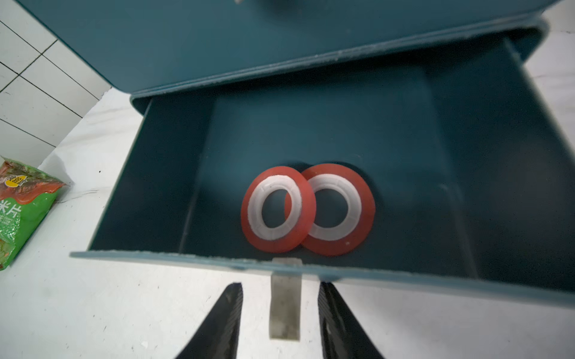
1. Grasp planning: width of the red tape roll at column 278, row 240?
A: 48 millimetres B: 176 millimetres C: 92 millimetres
A: 48 millimetres
